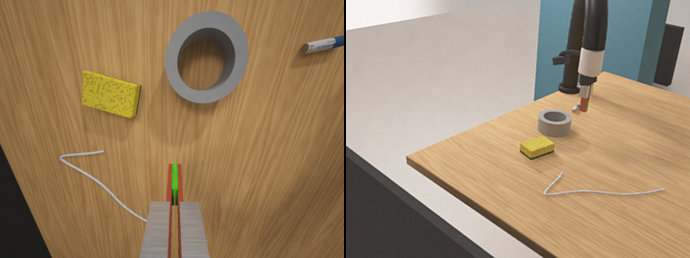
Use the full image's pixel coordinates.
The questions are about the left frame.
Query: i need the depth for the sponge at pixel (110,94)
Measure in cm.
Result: Maybe 20.8 centimetres.
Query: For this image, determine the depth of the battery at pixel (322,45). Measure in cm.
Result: Depth: 18.1 centimetres.
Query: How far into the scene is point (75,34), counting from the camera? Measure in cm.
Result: Depth: 20.9 centimetres.
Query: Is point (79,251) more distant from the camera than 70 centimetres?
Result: no
